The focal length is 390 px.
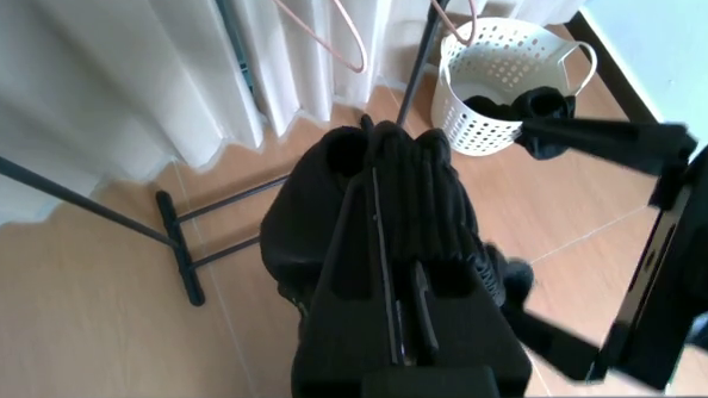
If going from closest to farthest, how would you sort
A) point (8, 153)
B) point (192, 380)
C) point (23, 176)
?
point (23, 176) → point (8, 153) → point (192, 380)

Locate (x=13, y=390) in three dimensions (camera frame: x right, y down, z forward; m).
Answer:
(-0.987, 0.556, 1.134)

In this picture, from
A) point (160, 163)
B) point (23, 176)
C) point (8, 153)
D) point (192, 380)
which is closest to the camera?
point (23, 176)

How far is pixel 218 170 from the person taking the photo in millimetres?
1365

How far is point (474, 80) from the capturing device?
1468 mm

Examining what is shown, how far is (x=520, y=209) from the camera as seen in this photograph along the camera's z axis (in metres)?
1.374

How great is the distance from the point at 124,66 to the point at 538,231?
131.2 cm

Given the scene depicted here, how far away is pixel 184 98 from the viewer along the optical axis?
1.057 metres

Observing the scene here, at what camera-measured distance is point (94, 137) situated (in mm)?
1029

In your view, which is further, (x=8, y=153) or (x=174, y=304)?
(x=174, y=304)

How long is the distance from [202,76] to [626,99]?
1.531 meters

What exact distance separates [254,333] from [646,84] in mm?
1630

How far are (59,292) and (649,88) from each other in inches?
84.02

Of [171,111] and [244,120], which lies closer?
[171,111]

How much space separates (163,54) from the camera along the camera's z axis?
903 mm

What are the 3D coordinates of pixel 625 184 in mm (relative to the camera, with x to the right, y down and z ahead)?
(1009, -56, 1424)

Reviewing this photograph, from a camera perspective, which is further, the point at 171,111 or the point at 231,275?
the point at 231,275

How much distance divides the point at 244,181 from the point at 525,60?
3.440 feet

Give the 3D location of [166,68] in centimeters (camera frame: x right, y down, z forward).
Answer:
(-45.1, -31.5, 93.8)

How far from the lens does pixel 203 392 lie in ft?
3.758

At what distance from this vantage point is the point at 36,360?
1.161 meters

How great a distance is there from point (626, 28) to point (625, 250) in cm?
81.1

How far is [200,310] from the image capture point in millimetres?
1223
